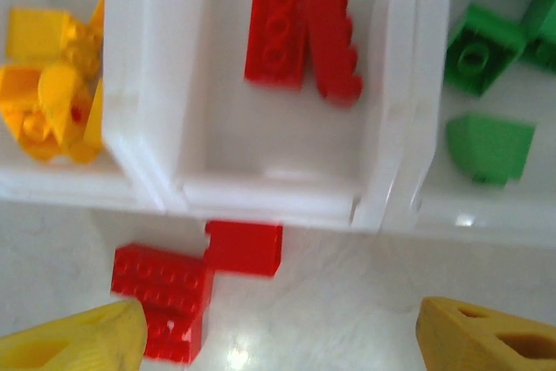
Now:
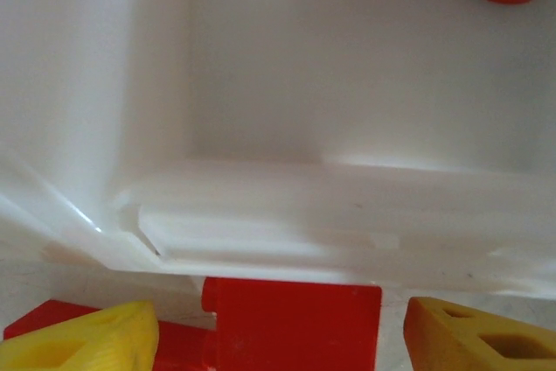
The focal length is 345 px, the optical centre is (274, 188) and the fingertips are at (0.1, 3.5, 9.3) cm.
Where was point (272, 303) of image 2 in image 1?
[233, 231]
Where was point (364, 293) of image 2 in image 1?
[272, 229]
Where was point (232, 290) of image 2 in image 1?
[217, 225]
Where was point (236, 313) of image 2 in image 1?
[218, 236]
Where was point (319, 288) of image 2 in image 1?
[256, 225]
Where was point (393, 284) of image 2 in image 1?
[289, 224]
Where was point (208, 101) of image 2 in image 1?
[213, 144]
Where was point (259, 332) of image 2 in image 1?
[227, 245]
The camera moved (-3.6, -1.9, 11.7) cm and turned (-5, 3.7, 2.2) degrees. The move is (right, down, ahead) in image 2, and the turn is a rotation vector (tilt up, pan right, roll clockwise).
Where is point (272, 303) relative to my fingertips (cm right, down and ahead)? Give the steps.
In image 1: (233, 231)
Lens distortion: small
With the camera's turn undone = (233, 231) rotated by (5, -3.7, -2.2) degrees = (212, 203)
Parallax in y = 203 - 303 = -100 px
Pixels from centre = 203 - 188 = 15 px
Depth = (focal length * move down - pixels from centre * move ahead) / parallax = (345 * (-1.9) - 15 * 11.7) / (-100) = (-655.5 - 175.5) / (-100) = -831 / (-100) = 8.3 cm
Right of the camera = (x - centre x) * depth / focal length = (272 - 274) * 8.3 / 345 = 0.0 cm
Down from the camera = (y - centre y) * depth / focal length = (303 - 188) * 8.3 / 345 = 2.8 cm
Offset = (right, down, depth) - fingertips = (0.0, 2.8, 8.3) - (0.1, 3.5, 9.3) = (-0.1, -0.7, -1.0) cm
If I closed now, would that point be between the fingertips? maybe
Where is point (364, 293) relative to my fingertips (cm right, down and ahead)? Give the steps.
In image 1: (272, 229)
Lens distortion: small
With the camera's turn undone = (272, 229) rotated by (5, -3.7, -2.2) degrees = (251, 199)
Parallax in x = 251 - 364 = -113 px
Pixels from centre = 251 - 274 = -23 px
Depth = (focal length * move right - pixels from centre * move ahead) / parallax = (345 * (-3.6) - (-23) * 11.7) / (-113) = (-1242 - (-269.1)) / (-113) = -972.9 / (-113) = 8.6 cm
Right of the camera = (x - centre x) * depth / focal length = (364 - 274) * 8.6 / 345 = 2.2 cm
Down from the camera = (y - centre y) * depth / focal length = (293 - 188) * 8.6 / 345 = 2.6 cm
Offset = (right, down, depth) - fingertips = (2.2, 2.6, 8.6) - (0.1, 3.5, 9.3) = (2.1, -0.9, -0.7) cm
If I closed now, would that point be between the fingertips? maybe
